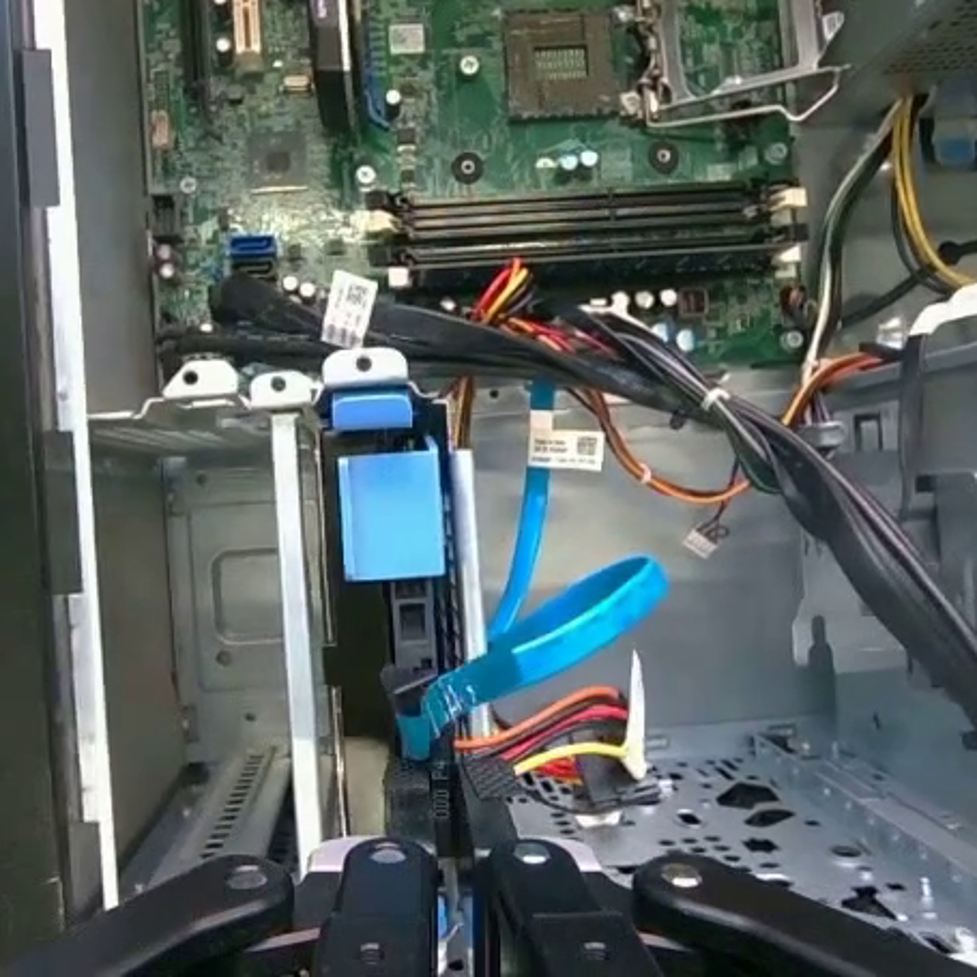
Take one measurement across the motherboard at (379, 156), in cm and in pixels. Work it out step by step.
Physical span ~ 24.3 cm
Edge pixels: (149, 156), (791, 156)
Span in the image = 791 - 149 = 642 px
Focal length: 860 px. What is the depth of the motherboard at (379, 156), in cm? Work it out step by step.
Depth = focal length * physical span / span in the image = 860 * 24.3 / 642 = 32.6 cm
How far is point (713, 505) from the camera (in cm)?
33.3
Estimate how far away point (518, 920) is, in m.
0.098
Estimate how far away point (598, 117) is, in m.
0.321
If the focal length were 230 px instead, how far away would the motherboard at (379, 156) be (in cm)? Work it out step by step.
Depth = focal length * physical span / span in the image = 230 * 24.3 / 642 = 8.7 cm
